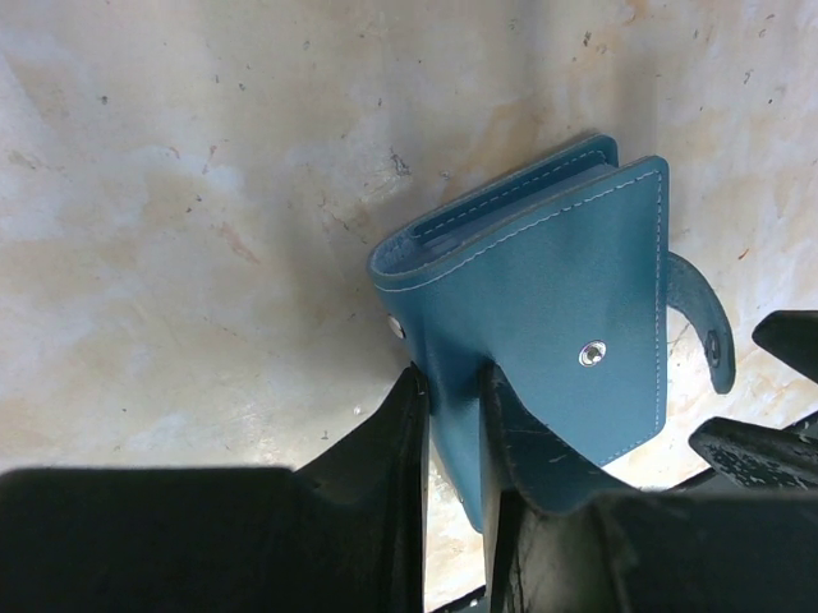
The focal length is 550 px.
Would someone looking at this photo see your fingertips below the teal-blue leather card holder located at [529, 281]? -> Yes.
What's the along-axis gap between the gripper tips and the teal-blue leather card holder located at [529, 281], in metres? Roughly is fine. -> The along-axis distance from the fingertips to the teal-blue leather card holder located at [529, 281] works out to 0.01 metres.
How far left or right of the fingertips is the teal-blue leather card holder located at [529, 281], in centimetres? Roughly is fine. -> The horizontal offset in the image from the tool tip to the teal-blue leather card holder located at [529, 281] is 2 centimetres to the right.
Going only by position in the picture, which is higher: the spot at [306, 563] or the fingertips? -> The fingertips are higher in the picture.
